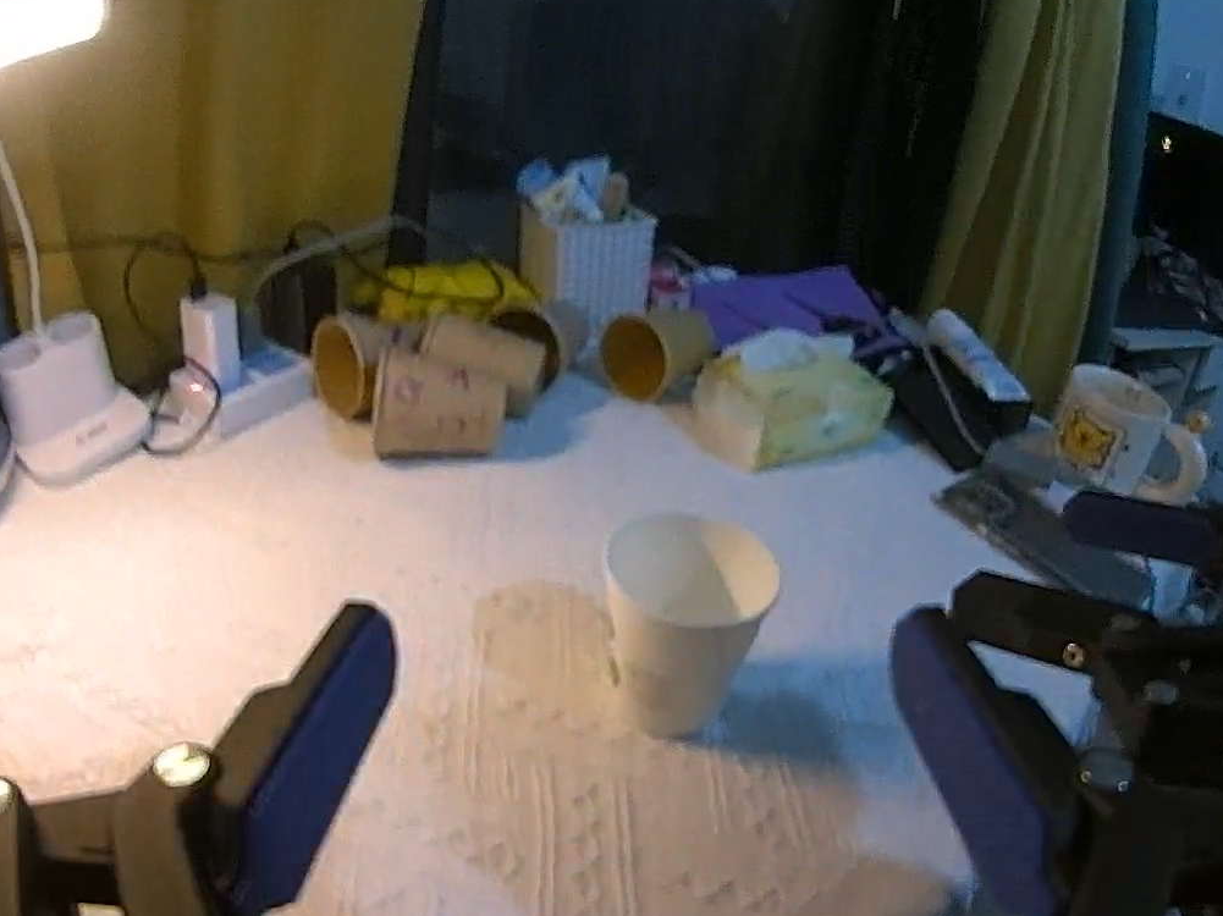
From the gripper camera's point of view, where exactly is the white paper cup? Please answer with x, y, z in cm using the axes x right, y up, z backward. (1.8, -7.6, -26.6)
